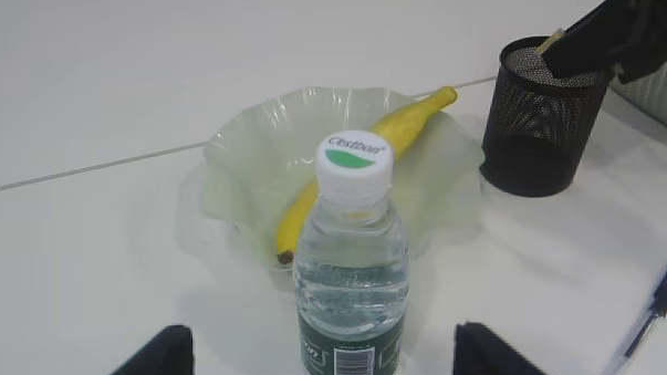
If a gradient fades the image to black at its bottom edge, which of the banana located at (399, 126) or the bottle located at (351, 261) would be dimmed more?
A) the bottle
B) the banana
A)
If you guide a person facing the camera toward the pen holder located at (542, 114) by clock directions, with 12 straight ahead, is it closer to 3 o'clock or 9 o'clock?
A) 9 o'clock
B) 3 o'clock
A)
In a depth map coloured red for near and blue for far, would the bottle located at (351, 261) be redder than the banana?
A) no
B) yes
B)
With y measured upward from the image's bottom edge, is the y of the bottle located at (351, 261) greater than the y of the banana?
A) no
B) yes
A)
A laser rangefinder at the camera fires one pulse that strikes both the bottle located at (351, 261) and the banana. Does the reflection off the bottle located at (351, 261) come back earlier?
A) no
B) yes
B)
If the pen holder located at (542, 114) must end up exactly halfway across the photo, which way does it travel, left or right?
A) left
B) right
A)
